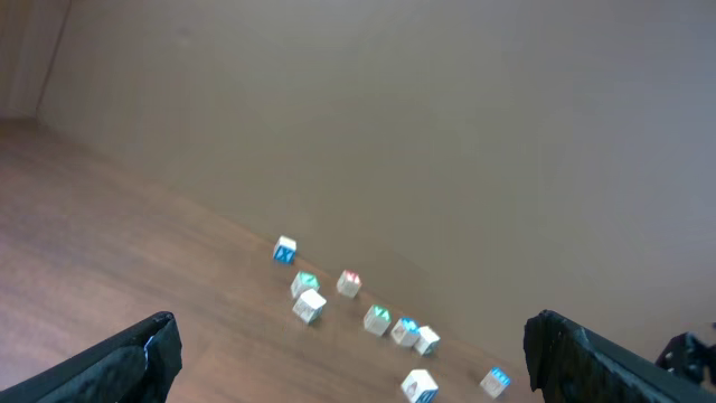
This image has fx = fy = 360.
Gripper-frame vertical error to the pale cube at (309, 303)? Go 270 mm down.
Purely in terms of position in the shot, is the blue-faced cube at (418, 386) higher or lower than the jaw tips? In the shot, the blue-faced cube at (418, 386) appears lower than the jaw tips.
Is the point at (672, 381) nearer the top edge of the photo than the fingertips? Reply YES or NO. NO.
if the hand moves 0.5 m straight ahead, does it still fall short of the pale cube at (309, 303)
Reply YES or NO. NO
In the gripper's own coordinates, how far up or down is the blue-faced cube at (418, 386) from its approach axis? Move the gripper 342 mm down.
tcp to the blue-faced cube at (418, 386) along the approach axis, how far That'd be 240 mm.
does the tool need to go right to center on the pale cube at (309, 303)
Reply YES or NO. NO
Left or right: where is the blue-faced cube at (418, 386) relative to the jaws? Confirmed: right.
